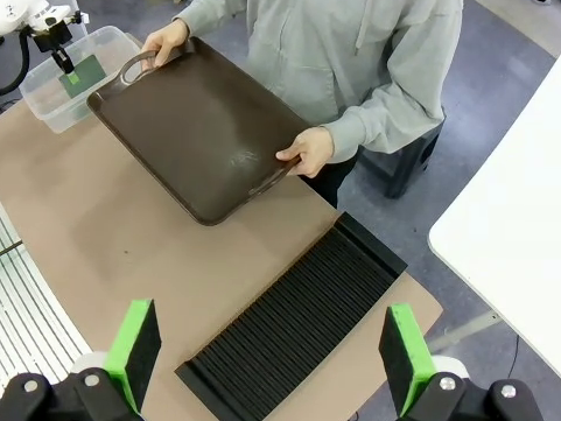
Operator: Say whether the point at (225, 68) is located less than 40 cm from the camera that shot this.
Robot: No.
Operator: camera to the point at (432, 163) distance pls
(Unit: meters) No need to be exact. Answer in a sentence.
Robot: The depth of the point at (432, 163) is 2.12 m.
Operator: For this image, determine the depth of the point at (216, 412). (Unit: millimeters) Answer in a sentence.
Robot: Relative to the camera, the point at (216, 412) sits at a depth of 706 mm.
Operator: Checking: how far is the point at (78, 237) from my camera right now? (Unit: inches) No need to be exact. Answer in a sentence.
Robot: From where the picture was taken, the point at (78, 237) is about 35 in away.
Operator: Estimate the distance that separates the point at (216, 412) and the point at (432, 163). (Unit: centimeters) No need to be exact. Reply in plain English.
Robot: Straight-line distance, the point at (216, 412) to the point at (432, 163): 179 cm.
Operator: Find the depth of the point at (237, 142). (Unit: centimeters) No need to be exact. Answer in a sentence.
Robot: From the viewpoint of this photo, the point at (237, 142) is 80 cm away.
